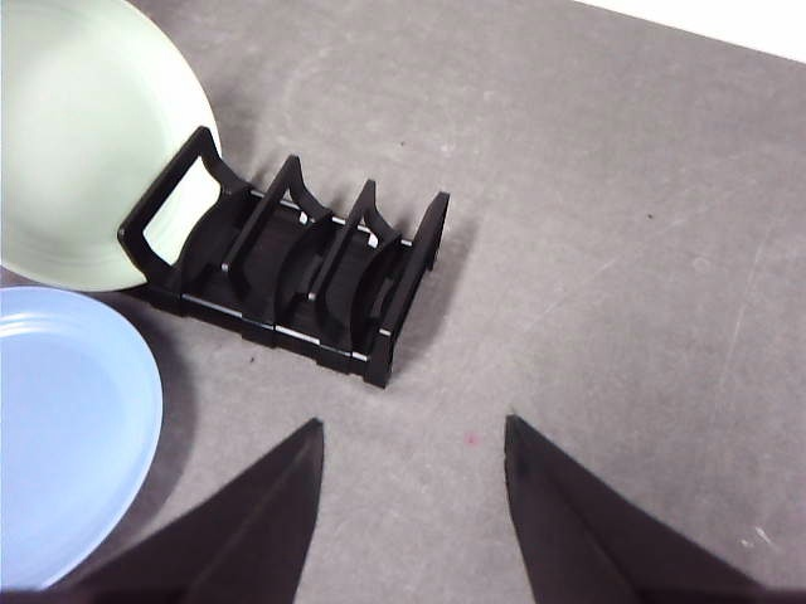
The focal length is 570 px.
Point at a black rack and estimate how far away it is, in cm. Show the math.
Pixel: (239, 263)
Opposite edges: (144, 193), (414, 290)
Size in the image = sqrt((414 - 144)**2 + (290 - 193)**2) = 287 px
Actual size ~ 18.0 cm
Depth = focal length * actual size / size in the image = 570 * 18.0 / 287 = 35.7 cm
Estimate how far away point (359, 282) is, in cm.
39.9
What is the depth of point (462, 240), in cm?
46.0
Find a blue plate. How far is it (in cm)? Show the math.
Pixel: (79, 386)
Opposite edges: (81, 296), (81, 560)
Size in the image = 560 - 296 = 264 px
Actual size ~ 16.1 cm
Depth = focal length * actual size / size in the image = 570 * 16.1 / 264 = 34.8 cm
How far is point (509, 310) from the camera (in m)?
0.431
